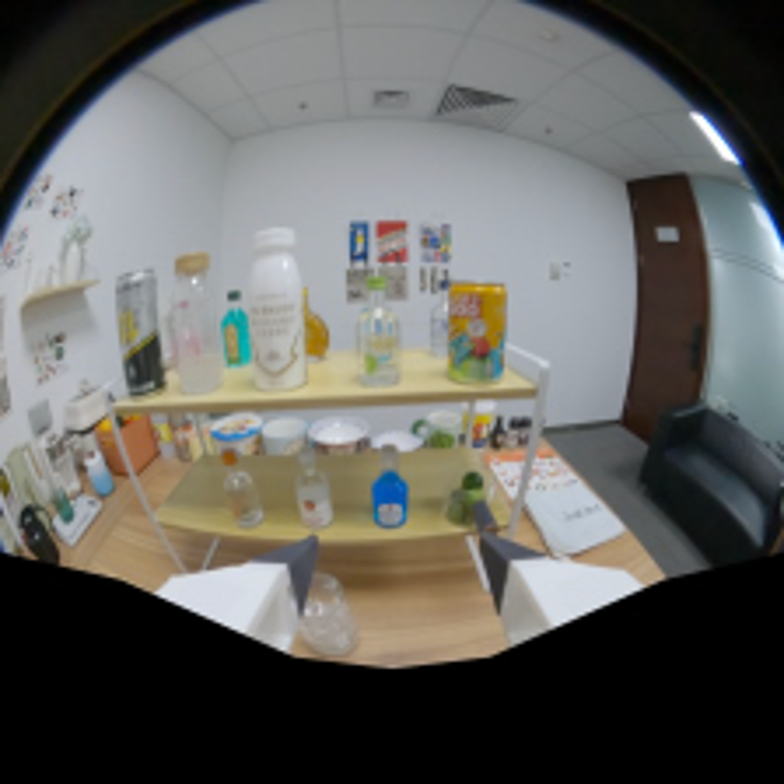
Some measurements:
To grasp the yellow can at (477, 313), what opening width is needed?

approx. 5.1 centimeters

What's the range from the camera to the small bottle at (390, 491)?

approx. 31.4 centimeters

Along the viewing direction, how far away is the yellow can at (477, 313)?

approx. 25.2 centimeters

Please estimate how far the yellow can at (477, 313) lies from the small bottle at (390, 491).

approx. 20.0 centimeters

